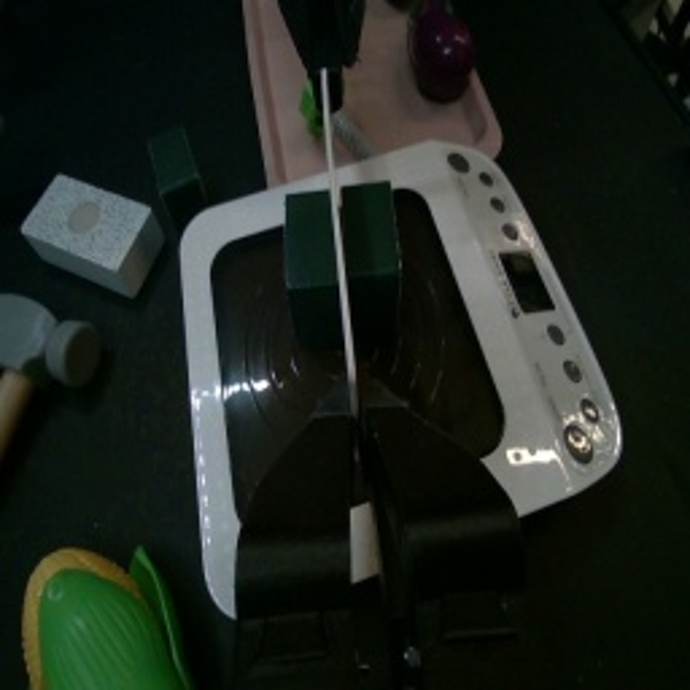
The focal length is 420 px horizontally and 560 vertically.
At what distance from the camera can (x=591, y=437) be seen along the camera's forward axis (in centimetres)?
17.7

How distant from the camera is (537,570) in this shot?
18.8 cm

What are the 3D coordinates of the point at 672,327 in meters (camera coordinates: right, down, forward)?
(0.183, -0.009, 0.234)

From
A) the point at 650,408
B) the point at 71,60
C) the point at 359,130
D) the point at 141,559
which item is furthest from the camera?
the point at 71,60

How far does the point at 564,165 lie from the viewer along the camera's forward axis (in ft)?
0.929

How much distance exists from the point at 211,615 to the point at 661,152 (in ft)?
1.139

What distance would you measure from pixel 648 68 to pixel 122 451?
1.350 feet

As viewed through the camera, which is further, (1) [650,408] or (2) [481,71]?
(2) [481,71]

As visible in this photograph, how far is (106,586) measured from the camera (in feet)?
0.529

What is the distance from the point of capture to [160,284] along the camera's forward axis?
254mm

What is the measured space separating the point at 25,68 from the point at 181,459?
32.2cm

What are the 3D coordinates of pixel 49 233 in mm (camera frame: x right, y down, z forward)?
(-177, -52, 250)

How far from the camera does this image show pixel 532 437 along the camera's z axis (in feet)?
0.568

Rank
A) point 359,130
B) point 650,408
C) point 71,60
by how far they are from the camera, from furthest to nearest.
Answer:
point 71,60 > point 359,130 > point 650,408

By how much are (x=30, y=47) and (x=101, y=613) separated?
390 millimetres

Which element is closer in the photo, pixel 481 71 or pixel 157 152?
pixel 157 152

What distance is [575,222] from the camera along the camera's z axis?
26.5 centimetres

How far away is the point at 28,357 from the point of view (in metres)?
0.212

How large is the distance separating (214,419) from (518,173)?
0.228 meters

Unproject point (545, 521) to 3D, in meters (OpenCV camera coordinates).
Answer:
(0.093, 0.061, 0.195)

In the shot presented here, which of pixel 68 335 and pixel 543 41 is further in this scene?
pixel 543 41

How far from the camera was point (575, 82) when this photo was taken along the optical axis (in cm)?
31.4

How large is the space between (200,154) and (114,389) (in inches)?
5.70
